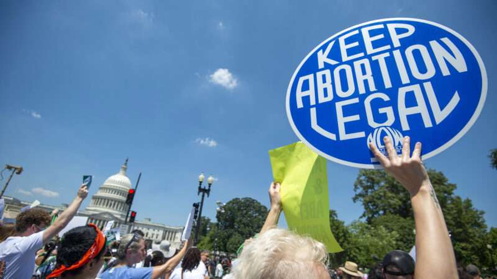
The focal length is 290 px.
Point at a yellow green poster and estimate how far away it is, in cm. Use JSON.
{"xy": [304, 192], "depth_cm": 153.8}
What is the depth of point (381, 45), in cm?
151.4
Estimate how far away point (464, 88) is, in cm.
142.0
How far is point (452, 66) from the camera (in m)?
1.436
